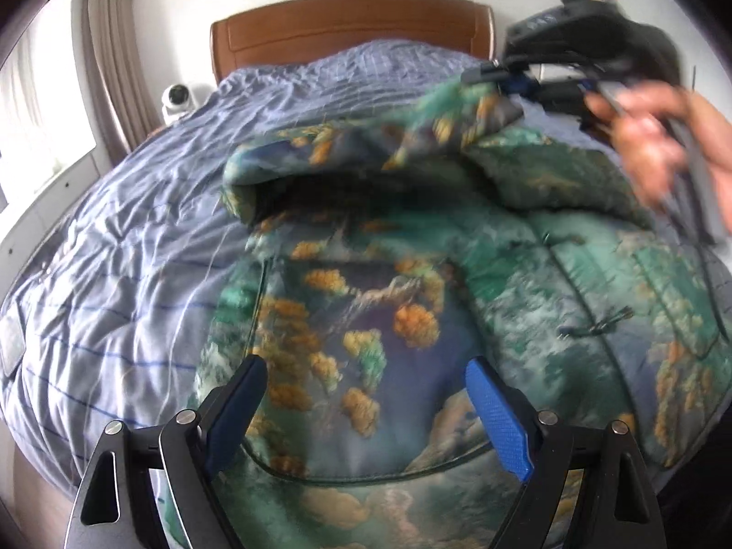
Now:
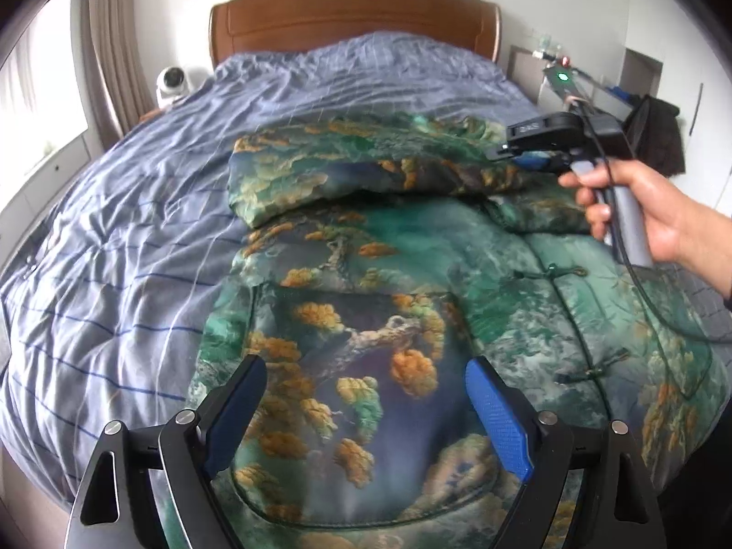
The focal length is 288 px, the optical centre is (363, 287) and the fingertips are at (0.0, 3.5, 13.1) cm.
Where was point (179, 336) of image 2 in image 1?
[194, 311]
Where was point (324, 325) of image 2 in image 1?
[331, 289]
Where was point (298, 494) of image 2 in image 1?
[303, 446]
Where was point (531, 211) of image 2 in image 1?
[526, 188]
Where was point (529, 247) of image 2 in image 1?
[525, 220]
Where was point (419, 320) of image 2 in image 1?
[419, 280]
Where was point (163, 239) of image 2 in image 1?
[178, 233]
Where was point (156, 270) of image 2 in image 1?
[173, 257]
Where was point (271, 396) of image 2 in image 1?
[279, 351]
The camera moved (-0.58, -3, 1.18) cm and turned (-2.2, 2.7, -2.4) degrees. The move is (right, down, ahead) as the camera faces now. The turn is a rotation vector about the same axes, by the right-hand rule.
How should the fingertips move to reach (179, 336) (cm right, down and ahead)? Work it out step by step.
In image 1: (194, 311)
Lens distortion: too large to triangulate
Estimated depth ≈ 17.9 cm
Right of the camera ≈ -13.6 cm
Down from the camera ≈ 3.6 cm
From the fingertips = (right, down, depth) - fingertips = (-13.6, 3.6, 17.9) - (0.0, 3.5, 13.1) = (-13.6, 0.1, 4.8) cm
Between the fingers? no
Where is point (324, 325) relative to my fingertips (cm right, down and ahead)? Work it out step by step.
In image 1: (331, 289)
Lens distortion: small
Corrected for the turn = (331, 289) rotated by (2.2, -2.7, 2.4) degrees = (317, 276)
Parallax in y = 276 - 325 = -49 px
Pixels from centre = 276 - 287 = -11 px
Depth = (focal length · move down - pixels from centre · move ahead) / parallax = (288 · (-3) - (-11) · 1.18) / (-49) = (-864 - (-12.98)) / (-49) = -851.02 / (-49) = 17.4 cm
Right of the camera = (x - centre x) · depth / focal length = (324 - 363) · 17.4 / 288 = -2.4 cm
Down from the camera = (y - centre y) · depth / focal length = (325 - 287) · 17.4 / 288 = 2.3 cm
From the fingertips = (right, down, depth) - fingertips = (-2.4, 2.3, 17.4) - (0.0, 3.5, 13.1) = (-2.4, -1.2, 4.3) cm
Between the fingers? no
